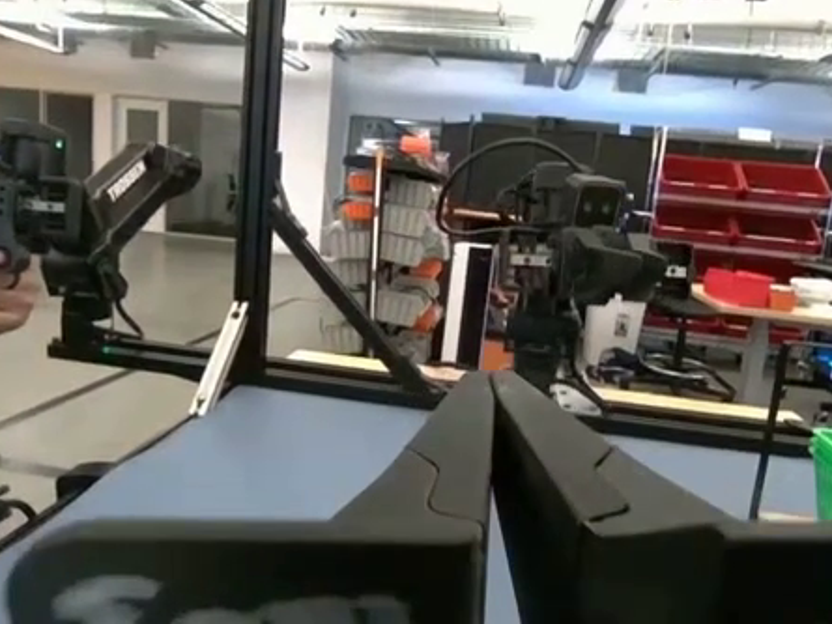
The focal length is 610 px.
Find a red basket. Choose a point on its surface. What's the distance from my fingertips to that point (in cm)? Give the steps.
Where the fingertips would meet: at (489, 390), depth ≈ 10.9 cm
Red basket: at (780, 184), depth ≈ 349.4 cm
Ahead = object depth - fingertip depth = 349.4 - 10.9 = 338.5 cm
Right of the fingertips ≈ 201.5 cm
Down from the fingertips ≈ -61.4 cm
Distance = sqrt(ahead^2 + right^2 + down^2) = sqrt(338.5^2 + 201.5^2 + (-61.4)^2) = 398.7 cm
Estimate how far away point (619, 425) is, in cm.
70.7
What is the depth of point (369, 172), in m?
2.381
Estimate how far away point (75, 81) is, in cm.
428.8
